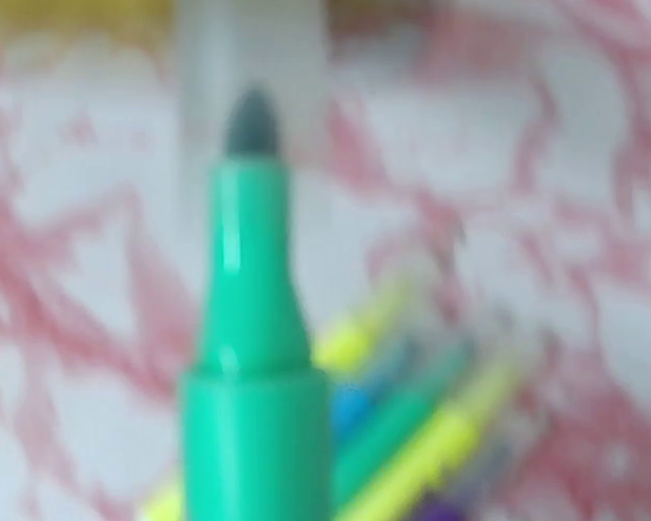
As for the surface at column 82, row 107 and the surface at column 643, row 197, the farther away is the surface at column 82, row 107.
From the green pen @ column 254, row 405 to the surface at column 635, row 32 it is 0.286 m.
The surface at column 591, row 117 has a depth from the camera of 0.262 m.
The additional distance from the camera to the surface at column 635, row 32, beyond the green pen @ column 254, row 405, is 0.219 m.
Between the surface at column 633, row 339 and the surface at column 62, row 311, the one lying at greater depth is the surface at column 62, row 311.
